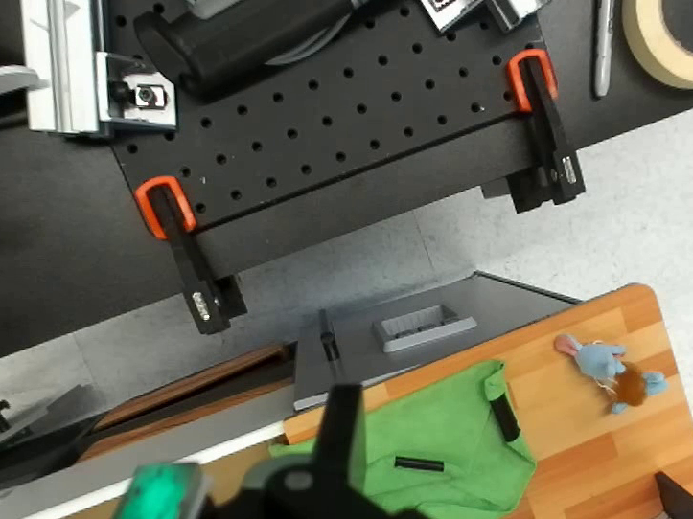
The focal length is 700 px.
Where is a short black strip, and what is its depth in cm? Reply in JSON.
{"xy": [425, 464], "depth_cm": 68.2}
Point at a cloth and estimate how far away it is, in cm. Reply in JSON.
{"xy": [437, 426], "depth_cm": 68.6}
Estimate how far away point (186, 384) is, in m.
1.126
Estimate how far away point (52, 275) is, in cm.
49.6
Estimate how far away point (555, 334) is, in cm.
69.9
